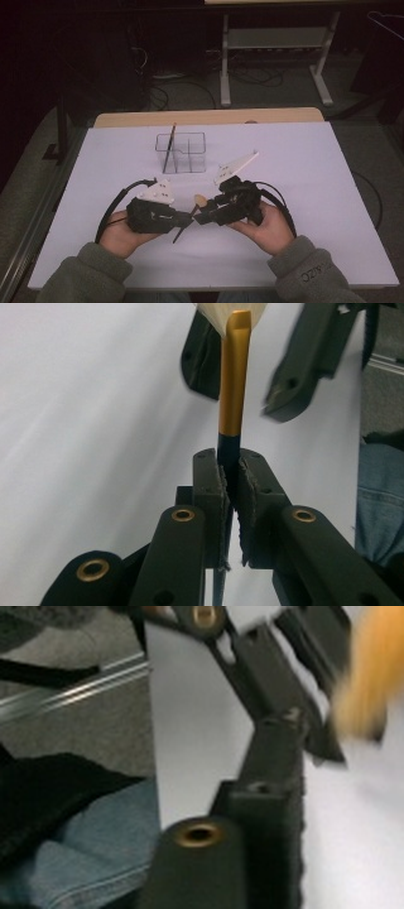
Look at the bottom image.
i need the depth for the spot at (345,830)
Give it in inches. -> 8.9 inches
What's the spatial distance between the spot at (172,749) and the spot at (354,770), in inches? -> 4.0 inches
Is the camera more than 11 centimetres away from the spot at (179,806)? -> Yes
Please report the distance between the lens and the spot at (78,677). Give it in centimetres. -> 122.5 centimetres
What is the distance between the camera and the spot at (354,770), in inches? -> 9.3 inches
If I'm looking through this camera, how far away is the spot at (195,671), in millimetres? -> 310 millimetres
